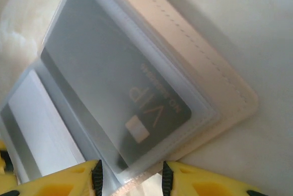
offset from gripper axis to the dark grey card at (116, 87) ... 0.008 metres to the left, 0.033 metres up
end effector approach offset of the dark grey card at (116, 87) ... 0.021 metres
